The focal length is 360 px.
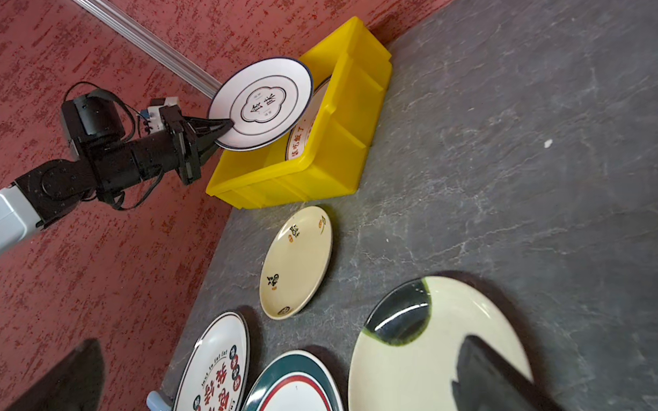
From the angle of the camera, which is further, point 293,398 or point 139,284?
point 139,284

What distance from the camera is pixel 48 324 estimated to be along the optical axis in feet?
2.046

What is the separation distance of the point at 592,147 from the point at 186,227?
742 millimetres

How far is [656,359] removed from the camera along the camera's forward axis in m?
0.234

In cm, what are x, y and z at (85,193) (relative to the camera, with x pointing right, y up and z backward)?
(-30.1, 1.2, -40.9)

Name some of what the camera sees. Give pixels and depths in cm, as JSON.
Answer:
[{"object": "yellow bin", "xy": [345, 137], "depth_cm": 48.5}, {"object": "white plate", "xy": [261, 103], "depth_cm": 55.4}]

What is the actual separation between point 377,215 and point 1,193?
0.425m

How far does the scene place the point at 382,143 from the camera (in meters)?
0.503

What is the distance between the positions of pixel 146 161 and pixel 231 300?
281mm

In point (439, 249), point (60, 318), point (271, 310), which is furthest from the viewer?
point (60, 318)

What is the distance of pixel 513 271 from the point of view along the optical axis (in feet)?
1.013

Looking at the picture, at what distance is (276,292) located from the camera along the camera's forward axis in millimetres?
527

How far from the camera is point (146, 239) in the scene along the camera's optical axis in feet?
2.470

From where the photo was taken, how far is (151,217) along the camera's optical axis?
76.4 cm

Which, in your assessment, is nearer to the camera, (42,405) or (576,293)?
(42,405)

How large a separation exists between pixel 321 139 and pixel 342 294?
17.5cm

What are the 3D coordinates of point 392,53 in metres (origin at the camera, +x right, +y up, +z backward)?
(0.102, 0.236, -0.592)

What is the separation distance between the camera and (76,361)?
8.4cm
